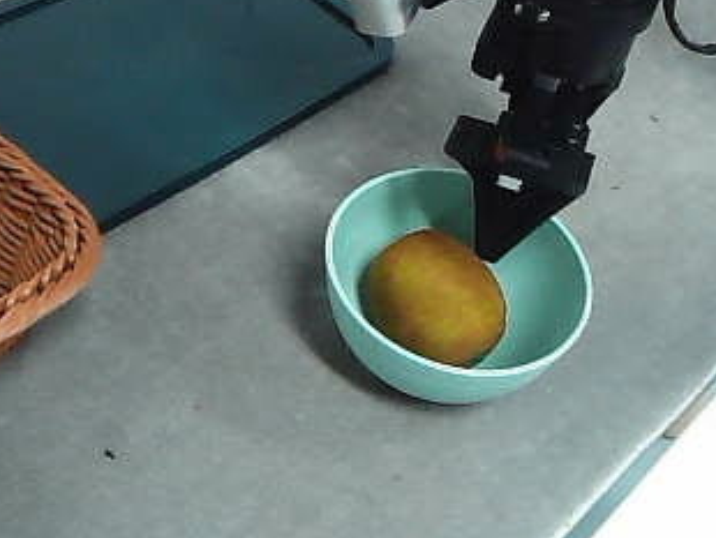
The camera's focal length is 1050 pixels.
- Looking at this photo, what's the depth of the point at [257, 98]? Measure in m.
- 0.586 m
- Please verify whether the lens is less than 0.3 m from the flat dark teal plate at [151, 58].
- No
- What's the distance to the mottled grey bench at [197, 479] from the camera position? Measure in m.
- 0.429 m
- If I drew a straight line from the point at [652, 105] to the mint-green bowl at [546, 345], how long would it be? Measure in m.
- 0.250 m
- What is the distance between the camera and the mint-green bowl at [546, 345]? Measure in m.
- 0.463 m
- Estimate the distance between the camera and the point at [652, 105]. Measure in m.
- 0.651 m
